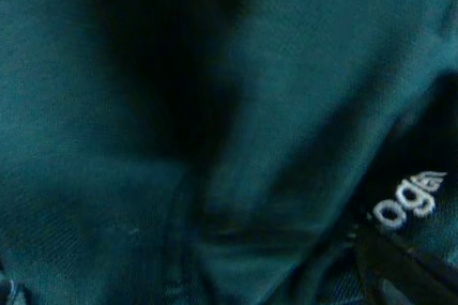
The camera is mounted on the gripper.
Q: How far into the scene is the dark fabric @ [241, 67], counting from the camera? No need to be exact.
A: 8 centimeters
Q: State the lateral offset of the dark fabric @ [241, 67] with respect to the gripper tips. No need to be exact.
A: 1 centimeter to the right
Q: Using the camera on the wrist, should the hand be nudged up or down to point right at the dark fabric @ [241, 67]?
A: up
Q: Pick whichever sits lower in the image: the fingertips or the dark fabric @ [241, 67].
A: the fingertips
